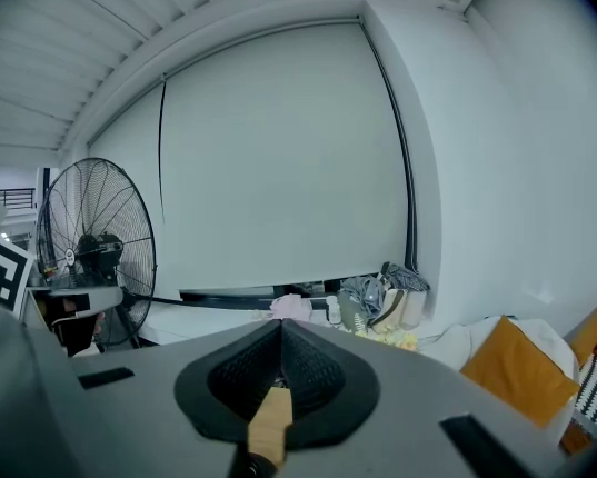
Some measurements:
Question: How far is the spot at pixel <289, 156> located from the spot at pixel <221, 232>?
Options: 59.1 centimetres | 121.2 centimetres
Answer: 59.1 centimetres

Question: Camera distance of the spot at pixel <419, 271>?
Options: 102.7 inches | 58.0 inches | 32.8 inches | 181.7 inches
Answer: 32.8 inches

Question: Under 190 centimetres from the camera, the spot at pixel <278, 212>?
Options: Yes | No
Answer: Yes

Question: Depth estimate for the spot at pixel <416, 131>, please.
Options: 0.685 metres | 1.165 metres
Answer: 0.685 metres

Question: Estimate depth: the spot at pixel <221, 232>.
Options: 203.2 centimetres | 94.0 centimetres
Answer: 94.0 centimetres

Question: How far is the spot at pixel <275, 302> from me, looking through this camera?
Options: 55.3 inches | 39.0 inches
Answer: 39.0 inches

